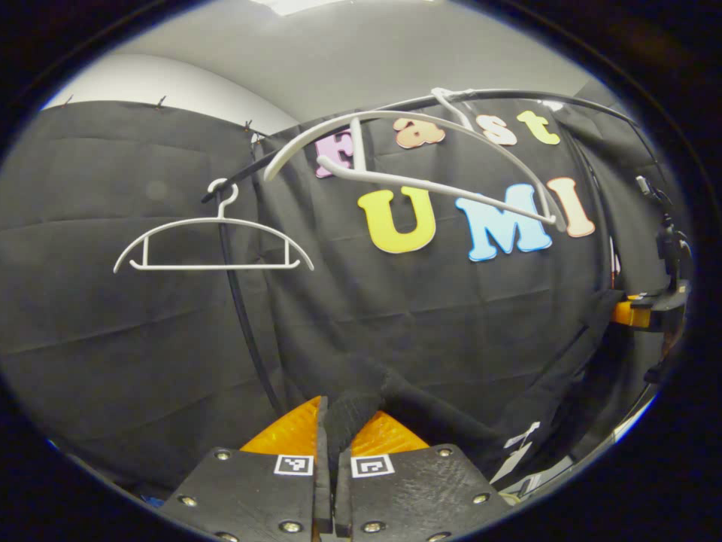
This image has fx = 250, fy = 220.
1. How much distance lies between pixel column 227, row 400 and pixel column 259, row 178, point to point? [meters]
~1.308 meters
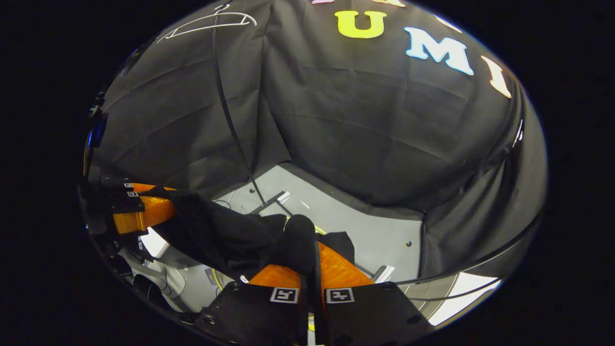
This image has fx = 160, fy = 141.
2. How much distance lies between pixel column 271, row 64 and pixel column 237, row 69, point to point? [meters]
~0.211 meters
